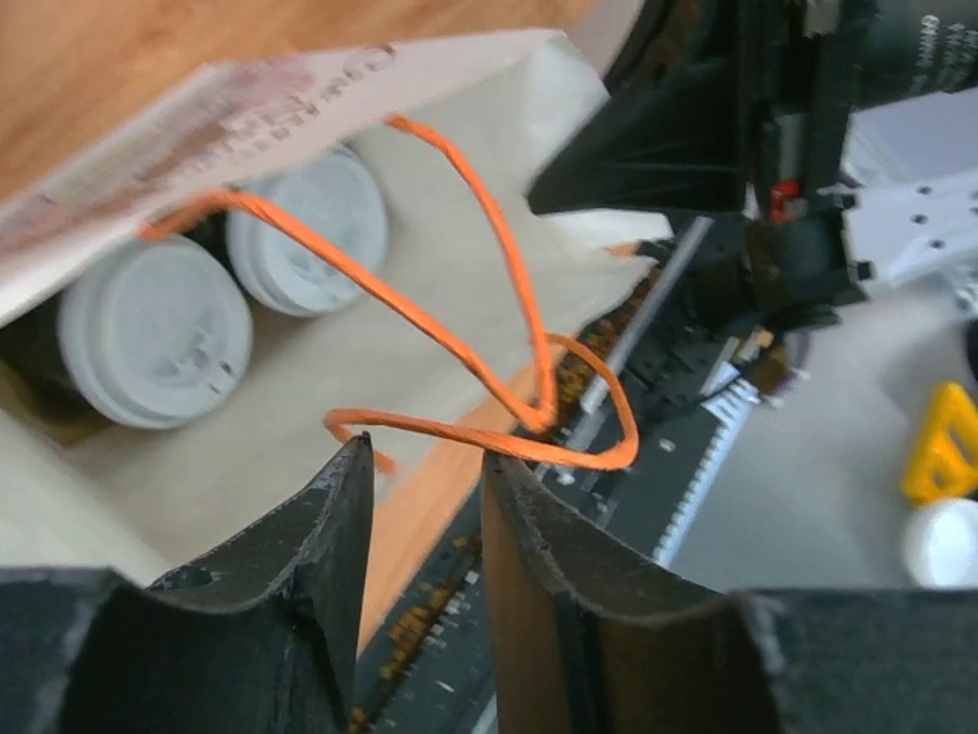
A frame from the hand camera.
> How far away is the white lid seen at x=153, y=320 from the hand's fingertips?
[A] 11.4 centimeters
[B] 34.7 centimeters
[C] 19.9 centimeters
C
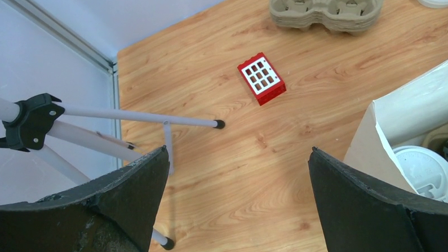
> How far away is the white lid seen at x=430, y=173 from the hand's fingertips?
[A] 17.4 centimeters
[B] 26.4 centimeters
B
